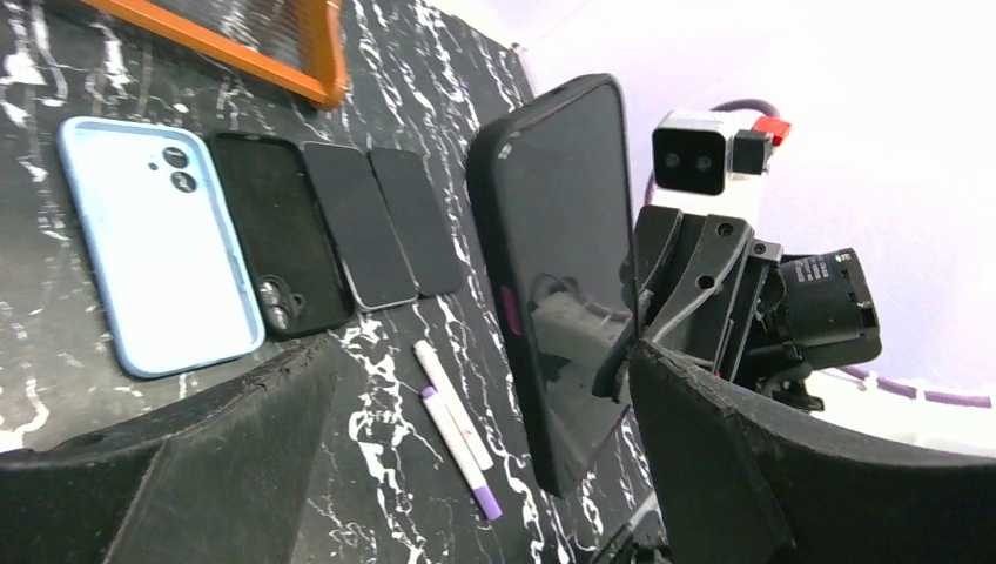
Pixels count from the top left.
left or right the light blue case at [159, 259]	left
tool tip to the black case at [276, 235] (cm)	25.9
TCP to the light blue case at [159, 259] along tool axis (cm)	11.6
